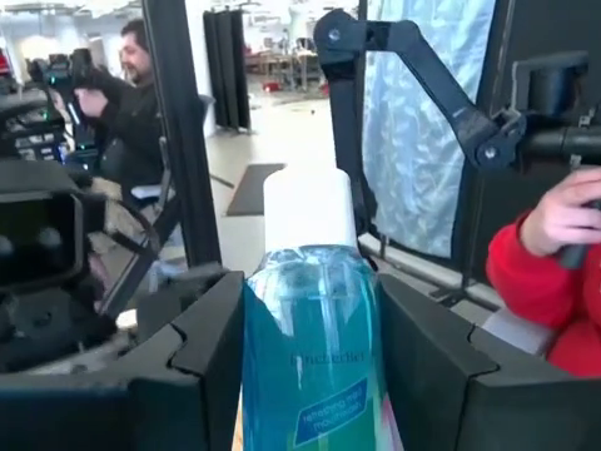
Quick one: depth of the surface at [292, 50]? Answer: 517.0 centimetres
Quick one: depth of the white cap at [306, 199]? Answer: 10.1 centimetres
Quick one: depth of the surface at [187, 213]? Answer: 46.2 centimetres
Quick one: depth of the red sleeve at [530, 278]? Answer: 51.8 centimetres
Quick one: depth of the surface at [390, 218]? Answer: 256.3 centimetres
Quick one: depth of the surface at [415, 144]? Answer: 225.7 centimetres
